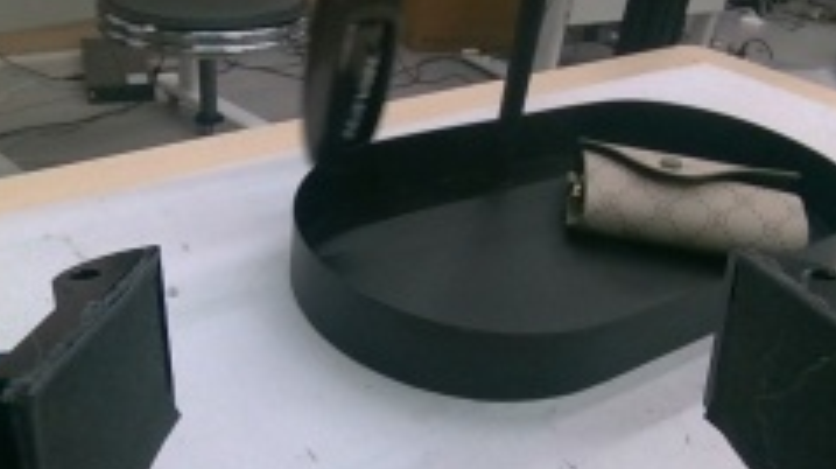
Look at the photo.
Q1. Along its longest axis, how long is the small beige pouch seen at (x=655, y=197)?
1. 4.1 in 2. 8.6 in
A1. 1

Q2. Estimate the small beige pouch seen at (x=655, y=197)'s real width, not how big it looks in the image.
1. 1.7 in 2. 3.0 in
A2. 1

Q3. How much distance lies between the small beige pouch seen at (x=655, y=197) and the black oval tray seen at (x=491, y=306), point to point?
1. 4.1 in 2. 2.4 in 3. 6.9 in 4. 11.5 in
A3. 1

